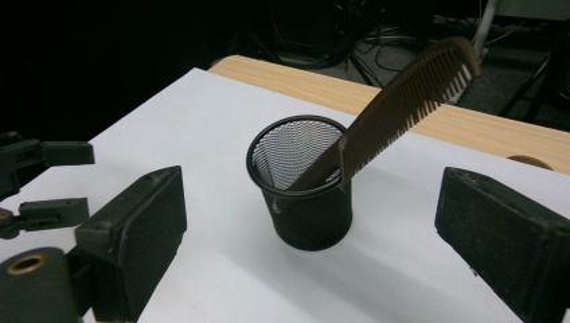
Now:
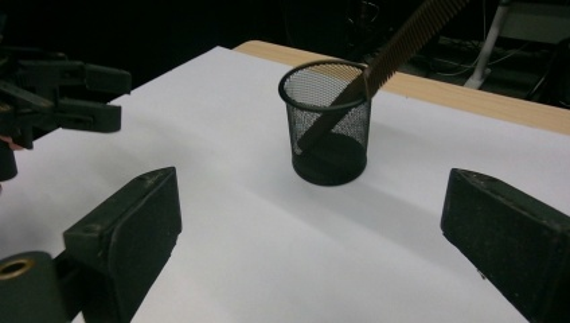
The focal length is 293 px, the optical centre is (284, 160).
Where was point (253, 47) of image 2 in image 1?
[232, 64]
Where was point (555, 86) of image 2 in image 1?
[556, 77]
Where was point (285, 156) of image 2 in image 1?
[266, 215]
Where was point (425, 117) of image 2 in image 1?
[415, 155]
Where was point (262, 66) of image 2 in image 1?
[241, 92]
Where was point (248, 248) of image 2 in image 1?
out of view
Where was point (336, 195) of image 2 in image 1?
[320, 262]
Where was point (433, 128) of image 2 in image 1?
[423, 169]
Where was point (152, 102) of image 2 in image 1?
[126, 145]
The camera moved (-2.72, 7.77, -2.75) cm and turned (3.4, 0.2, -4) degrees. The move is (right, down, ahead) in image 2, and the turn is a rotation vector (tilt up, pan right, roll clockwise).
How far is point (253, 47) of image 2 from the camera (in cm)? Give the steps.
Same point in image 1: (232, 64)
Lens distortion: small
With the camera's turn undone = (232, 64) rotated by (-3.4, -0.2, 4) degrees = (238, 80)
Shift in y = 80 - 47 = 33 px
Pixels from centre = 80 - 160 = -80 px
Depth = (focal length * move down - pixels from centre * move ahead) / shift = (293 * 7.77 - (-80) * (-2.75)) / 33 = (2276.61 - 220) / 33 = 2056.61 / 33 = 62.3 cm
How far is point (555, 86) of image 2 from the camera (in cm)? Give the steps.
Same point in image 1: (556, 77)
Lens distortion: small
With the camera's turn undone = (556, 77) rotated by (-3.4, -0.2, 4) degrees = (555, 114)
Shift in y = 114 - 86 = 28 px
Pixels from centre = 114 - 160 = -46 px
Depth = (focal length * move down - pixels from centre * move ahead) / shift = (293 * 7.77 - (-46) * (-2.75)) / 28 = (2276.61 - 126.5) / 28 = 2150.11 / 28 = 76.8 cm
